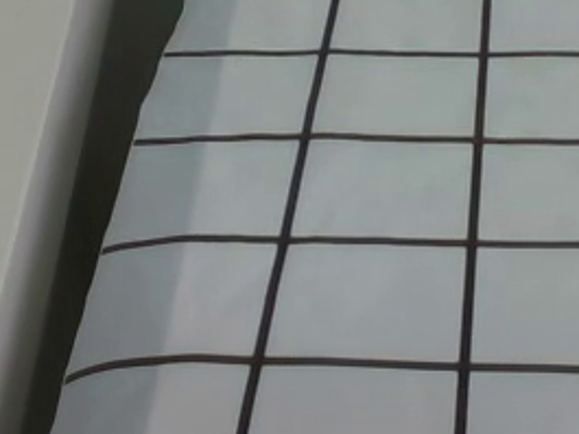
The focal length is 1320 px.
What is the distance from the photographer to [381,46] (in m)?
0.405

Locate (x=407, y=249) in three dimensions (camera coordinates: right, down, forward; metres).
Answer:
(0.030, 0.009, 0.342)

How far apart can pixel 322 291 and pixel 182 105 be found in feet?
0.293

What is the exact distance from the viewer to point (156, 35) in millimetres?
629

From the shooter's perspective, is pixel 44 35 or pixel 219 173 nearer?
pixel 219 173

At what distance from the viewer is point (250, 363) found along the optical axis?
1.054 ft

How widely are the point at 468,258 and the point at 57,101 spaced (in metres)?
0.148

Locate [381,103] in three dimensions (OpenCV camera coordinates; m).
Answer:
(0.027, -0.033, 0.385)

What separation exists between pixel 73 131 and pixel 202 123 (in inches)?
2.07

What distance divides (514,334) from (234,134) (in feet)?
0.360

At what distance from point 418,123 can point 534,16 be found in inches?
2.41

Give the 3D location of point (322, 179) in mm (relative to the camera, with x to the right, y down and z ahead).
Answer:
(9, -10, 365)

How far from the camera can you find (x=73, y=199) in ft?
1.398

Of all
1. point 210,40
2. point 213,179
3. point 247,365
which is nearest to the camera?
point 247,365

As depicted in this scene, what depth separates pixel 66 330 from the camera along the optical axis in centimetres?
38.8

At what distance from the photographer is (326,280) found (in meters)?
0.338

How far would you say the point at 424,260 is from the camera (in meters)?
0.338

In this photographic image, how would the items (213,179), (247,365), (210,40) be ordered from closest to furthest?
(247,365) < (213,179) < (210,40)

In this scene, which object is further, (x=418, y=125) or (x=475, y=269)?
(x=418, y=125)

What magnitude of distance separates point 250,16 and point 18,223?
0.341 ft

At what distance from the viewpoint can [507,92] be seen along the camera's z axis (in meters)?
0.381

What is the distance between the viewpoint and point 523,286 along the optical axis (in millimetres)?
327

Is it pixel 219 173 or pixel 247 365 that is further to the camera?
pixel 219 173
